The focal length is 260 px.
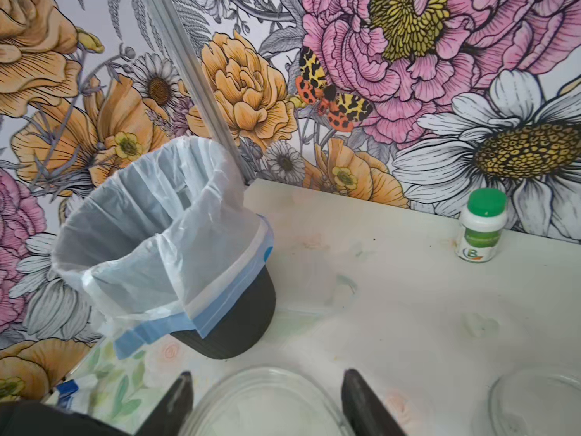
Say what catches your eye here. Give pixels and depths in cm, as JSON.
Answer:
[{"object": "white green-capped bottle", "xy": [483, 227], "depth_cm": 37.5}]

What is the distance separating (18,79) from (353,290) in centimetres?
65.4

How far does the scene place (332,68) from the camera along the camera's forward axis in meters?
0.451

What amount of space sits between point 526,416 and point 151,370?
0.535 metres

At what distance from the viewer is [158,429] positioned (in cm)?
6.1

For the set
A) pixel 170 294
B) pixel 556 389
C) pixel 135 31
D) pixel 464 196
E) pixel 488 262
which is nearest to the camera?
pixel 170 294

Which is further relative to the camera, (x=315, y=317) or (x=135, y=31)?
(x=135, y=31)

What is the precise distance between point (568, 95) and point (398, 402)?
0.379 meters

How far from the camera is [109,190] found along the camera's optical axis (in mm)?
375

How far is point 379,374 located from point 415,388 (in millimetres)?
43

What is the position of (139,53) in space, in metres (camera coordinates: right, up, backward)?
(-0.321, 0.323, -0.542)

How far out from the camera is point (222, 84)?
62.1 cm

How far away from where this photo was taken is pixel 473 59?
34.7 cm

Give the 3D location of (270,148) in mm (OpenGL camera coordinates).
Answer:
(-54, 162, -669)

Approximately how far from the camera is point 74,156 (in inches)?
19.05

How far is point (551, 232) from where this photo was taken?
0.426m

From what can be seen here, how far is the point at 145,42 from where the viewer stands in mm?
547

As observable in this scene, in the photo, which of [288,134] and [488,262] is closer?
[488,262]
